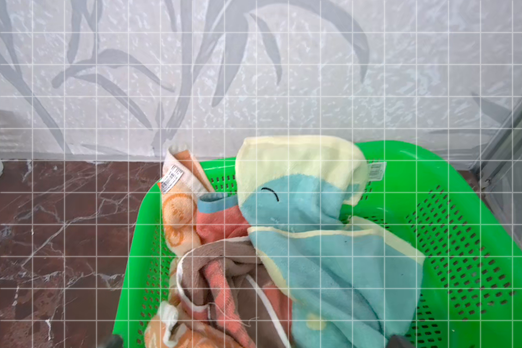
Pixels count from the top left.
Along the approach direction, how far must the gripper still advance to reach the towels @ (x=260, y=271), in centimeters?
Still 17.3 cm.

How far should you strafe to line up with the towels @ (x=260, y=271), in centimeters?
Around 1.3 cm to the right.

